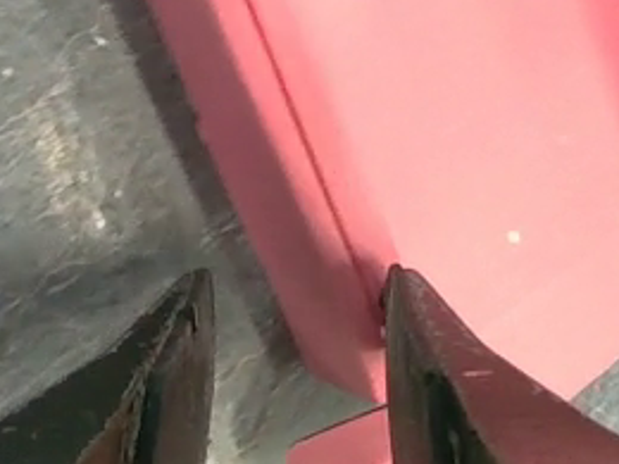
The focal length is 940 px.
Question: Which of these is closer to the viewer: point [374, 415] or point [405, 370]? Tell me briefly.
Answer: Going with point [405, 370].

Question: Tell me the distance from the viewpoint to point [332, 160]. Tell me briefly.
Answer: Approximately 5.6 inches.

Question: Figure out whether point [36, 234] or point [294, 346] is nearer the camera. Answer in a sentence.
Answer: Point [36, 234] is nearer.

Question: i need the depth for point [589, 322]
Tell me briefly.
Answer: Around 6.9 inches.

